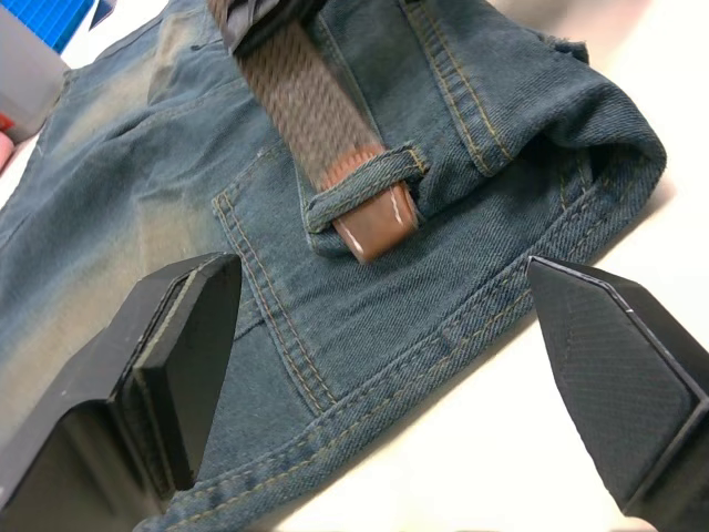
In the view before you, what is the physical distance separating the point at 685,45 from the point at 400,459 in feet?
0.562

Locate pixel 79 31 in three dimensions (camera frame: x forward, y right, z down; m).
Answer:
(0.617, -0.389, -0.333)

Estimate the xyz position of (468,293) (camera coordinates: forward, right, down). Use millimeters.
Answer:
(144, 38, 9)

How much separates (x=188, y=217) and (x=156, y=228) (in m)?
0.026

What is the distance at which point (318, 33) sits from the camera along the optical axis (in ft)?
0.681

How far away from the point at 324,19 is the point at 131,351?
0.671 ft

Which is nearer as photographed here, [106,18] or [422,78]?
[422,78]

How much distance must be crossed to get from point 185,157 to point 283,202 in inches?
3.95

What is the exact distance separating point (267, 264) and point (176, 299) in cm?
11.8

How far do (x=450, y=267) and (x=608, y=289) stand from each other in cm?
7.8

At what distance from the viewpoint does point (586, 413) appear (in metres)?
0.079

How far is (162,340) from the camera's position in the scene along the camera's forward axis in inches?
2.49

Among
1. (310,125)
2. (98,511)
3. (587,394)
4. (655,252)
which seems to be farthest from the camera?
(310,125)

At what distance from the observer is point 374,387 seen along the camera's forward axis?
141 mm

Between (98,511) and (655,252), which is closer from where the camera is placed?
(98,511)

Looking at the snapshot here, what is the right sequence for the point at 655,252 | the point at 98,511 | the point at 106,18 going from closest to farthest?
the point at 98,511
the point at 655,252
the point at 106,18

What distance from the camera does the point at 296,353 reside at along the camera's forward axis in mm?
162

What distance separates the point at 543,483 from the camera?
4.35 inches

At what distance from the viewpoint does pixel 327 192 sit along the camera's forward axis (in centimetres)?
16.8

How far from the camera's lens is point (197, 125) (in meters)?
0.277

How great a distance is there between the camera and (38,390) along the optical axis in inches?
9.31

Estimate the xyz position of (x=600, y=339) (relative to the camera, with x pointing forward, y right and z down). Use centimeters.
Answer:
(7.4, 4.3, 1.3)

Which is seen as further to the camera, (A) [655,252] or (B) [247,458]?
(B) [247,458]
